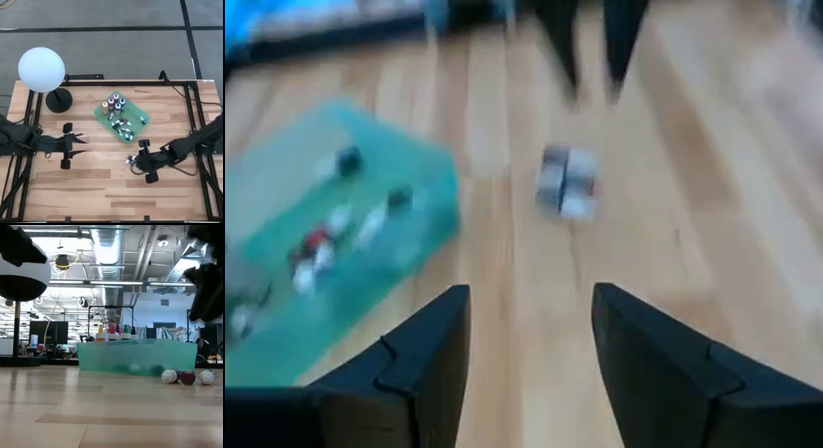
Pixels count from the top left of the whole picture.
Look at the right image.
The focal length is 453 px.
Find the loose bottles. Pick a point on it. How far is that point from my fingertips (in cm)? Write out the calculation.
Where the fingertips would meet: pixel (535, 307), depth ≈ 11.0 cm
Loose bottles: pixel (567, 182), depth ≈ 37.1 cm
Ahead = object depth − fingertip depth = 37.1 − 11.0 = 26.1 cm
Right of the fingertips ≈ 5.1 cm
Down from the fingertips ≈ -5.6 cm
Total distance = √(ahead² + right² + down²) = √(26.1² + 5.1² + (-5.6)²) = 27.2 cm
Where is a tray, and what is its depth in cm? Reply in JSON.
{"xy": [254, 195], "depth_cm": 41.3}
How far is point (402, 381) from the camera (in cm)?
6.1
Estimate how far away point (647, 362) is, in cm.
7.6
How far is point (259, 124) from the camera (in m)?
0.552
